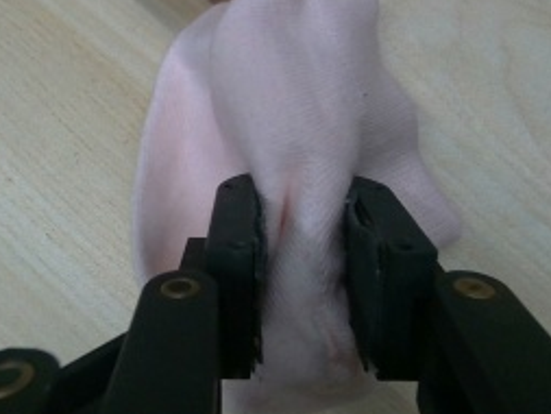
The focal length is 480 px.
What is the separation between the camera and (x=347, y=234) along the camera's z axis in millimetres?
89

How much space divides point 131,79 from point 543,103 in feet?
0.339

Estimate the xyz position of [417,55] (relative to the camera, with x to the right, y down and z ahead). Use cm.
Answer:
(3.5, -3.8, 11.8)

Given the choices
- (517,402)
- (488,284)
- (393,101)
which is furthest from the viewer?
(393,101)

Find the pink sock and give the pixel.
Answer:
(288, 110)

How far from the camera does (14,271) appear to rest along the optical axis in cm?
11.9

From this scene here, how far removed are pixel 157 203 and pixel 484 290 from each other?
0.065 m

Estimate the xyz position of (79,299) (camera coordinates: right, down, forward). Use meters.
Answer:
(-0.049, 0.023, 0.118)

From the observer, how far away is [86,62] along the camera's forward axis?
0.121m

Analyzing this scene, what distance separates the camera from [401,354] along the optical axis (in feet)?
0.250

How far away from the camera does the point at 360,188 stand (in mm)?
91

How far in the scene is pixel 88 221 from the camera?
11.9 cm

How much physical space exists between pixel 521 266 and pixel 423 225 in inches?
1.18

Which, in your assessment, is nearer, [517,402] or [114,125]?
[517,402]

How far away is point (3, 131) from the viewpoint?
0.121 m

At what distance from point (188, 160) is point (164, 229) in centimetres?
1.6

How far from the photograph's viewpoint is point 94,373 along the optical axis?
63 mm
